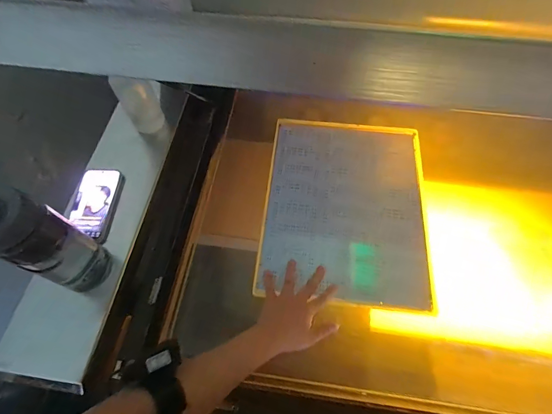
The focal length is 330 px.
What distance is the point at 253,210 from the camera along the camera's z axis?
820mm

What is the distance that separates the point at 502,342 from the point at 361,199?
46.1 centimetres

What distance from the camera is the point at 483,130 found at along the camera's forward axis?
3.346 feet

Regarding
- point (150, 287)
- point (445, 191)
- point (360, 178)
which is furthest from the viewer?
point (445, 191)

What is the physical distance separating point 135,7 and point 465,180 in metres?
1.062

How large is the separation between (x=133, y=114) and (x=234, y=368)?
1.794 ft

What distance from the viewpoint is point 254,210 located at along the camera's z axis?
0.821 meters

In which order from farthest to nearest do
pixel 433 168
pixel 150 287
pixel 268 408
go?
pixel 433 168
pixel 150 287
pixel 268 408

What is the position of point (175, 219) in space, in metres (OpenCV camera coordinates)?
(-0.215, 0.027, 0.711)

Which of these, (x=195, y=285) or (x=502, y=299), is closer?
(x=195, y=285)

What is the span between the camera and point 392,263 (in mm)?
655

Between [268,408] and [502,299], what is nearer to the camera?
[268,408]

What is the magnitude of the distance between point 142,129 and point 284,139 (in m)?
0.321

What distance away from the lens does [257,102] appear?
2.969 feet

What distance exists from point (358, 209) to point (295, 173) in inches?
6.34

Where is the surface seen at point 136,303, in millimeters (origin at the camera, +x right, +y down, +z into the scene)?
(-267, 185, 634)

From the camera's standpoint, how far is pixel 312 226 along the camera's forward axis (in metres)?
0.687

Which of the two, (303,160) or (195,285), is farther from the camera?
(303,160)

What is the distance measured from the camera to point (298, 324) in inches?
21.83

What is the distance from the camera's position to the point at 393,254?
661mm

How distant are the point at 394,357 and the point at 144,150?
74.3cm

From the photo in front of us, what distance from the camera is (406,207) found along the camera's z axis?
0.703m

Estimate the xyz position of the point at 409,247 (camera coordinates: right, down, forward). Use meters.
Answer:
(0.266, 0.080, 0.660)
